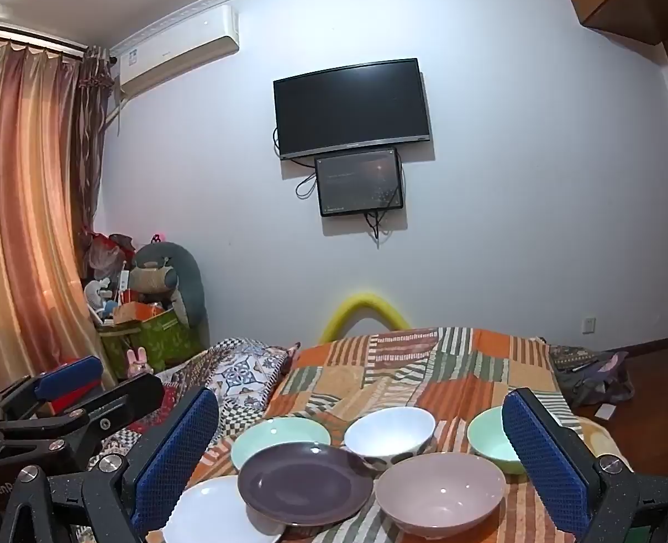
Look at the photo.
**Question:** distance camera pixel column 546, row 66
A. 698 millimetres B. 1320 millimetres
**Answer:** B. 1320 millimetres

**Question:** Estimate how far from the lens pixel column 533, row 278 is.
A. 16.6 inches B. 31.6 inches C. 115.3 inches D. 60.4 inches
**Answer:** D. 60.4 inches

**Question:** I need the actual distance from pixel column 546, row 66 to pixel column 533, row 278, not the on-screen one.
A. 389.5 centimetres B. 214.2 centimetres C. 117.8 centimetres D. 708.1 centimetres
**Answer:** C. 117.8 centimetres

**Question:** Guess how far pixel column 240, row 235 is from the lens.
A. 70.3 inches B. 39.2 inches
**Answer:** A. 70.3 inches

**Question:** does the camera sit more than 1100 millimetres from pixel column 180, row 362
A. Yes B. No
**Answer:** A. Yes

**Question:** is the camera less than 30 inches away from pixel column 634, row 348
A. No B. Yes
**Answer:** A. No

